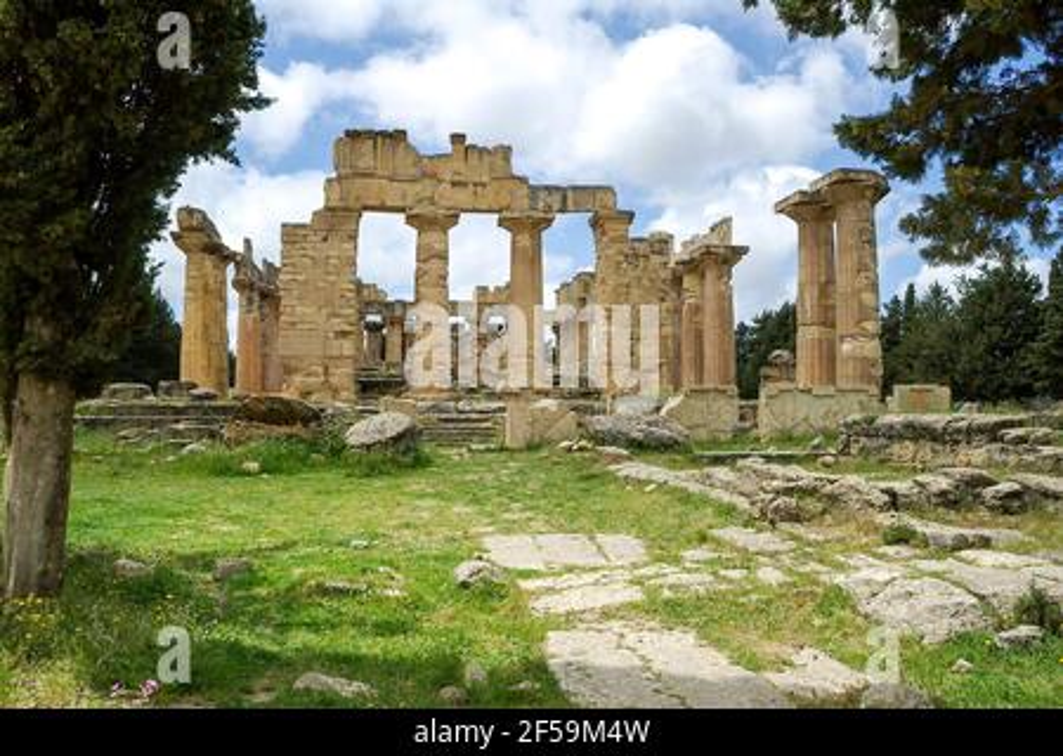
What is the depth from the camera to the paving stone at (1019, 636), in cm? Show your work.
Edges: (993, 640), (1045, 631)
True size across the line of sight ≈ 27.0 cm
Size in the image = sqrt((1045 - 993)^2 + (640 - 631)^2) = 53 px
Focal length ≈ 970 px
Distance from the camera = focal length * true size / size in the image = 970 * 27.0 / 53 = 494.2 cm
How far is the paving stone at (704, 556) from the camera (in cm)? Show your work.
Edges: (681, 557), (722, 554)
True size across the line of sight ≈ 32.8 cm
Size in the image = sqrt((722 - 681)^2 + (557 - 554)^2) = 41 px
Distance from the camera = focal length * true size / size in the image = 970 * 32.8 / 41 = 776.0 cm
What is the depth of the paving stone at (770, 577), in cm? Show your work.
Edges: (754, 573), (792, 580)
True size across the line of sight ≈ 26.5 cm
Size in the image = sqrt((792 - 754)^2 + (580 - 573)^2) = 39 px
Distance from the camera = focal length * true size / size in the image = 970 * 26.5 / 39 = 659.1 cm
